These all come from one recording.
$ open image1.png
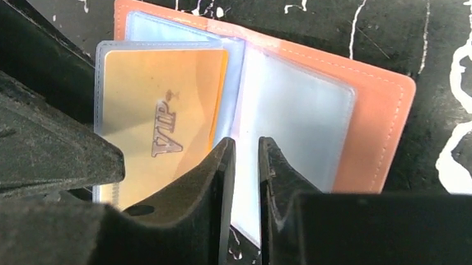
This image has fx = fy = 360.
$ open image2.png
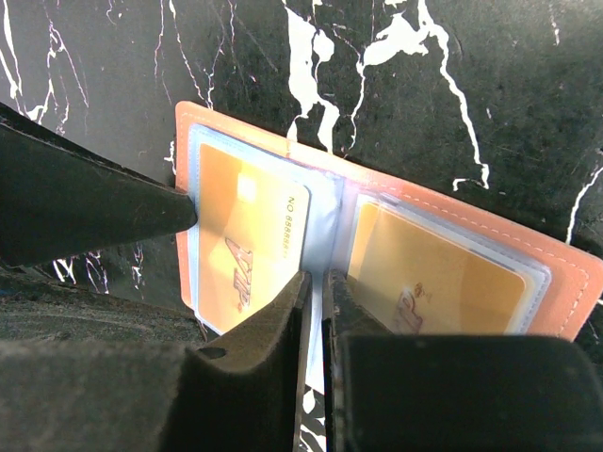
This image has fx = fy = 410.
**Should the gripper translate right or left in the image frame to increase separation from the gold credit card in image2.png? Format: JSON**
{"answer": "left"}

